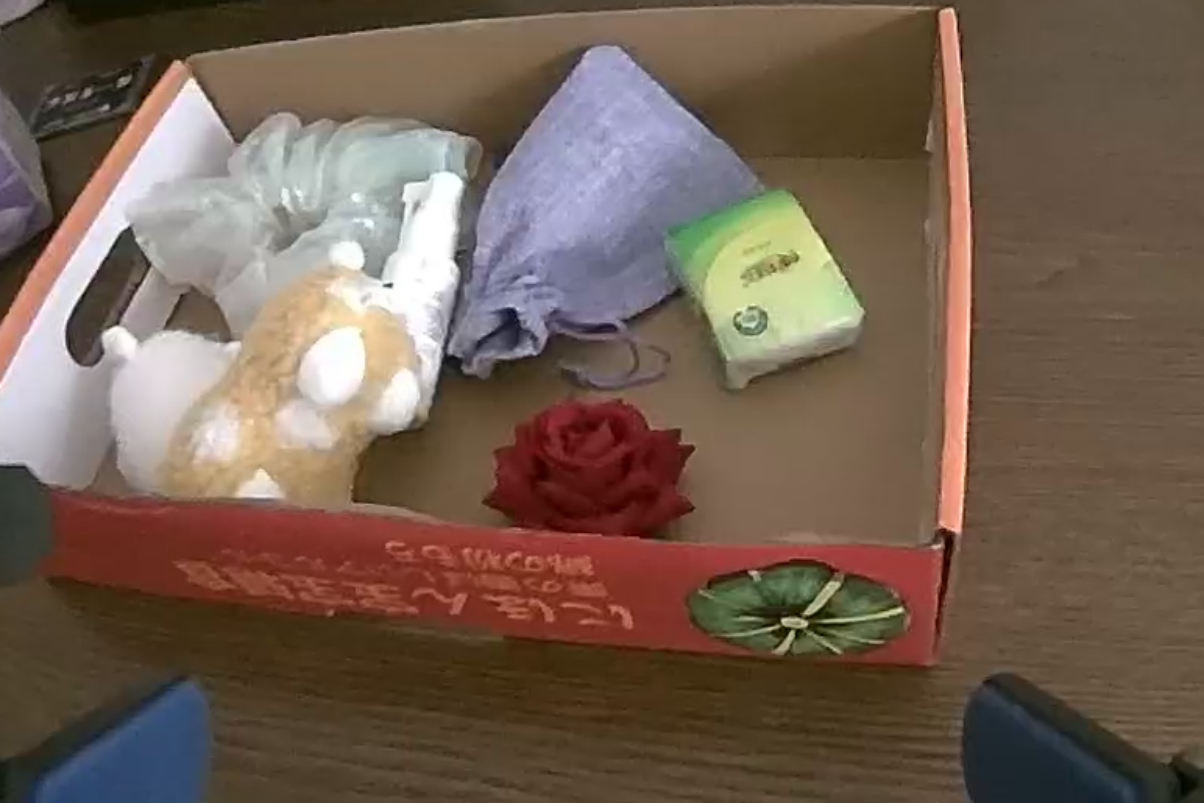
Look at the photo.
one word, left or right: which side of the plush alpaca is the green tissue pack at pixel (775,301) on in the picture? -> right
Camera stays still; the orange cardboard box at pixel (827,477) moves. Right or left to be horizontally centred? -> left
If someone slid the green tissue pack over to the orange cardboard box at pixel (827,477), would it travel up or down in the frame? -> down
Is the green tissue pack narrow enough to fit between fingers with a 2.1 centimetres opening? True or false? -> false
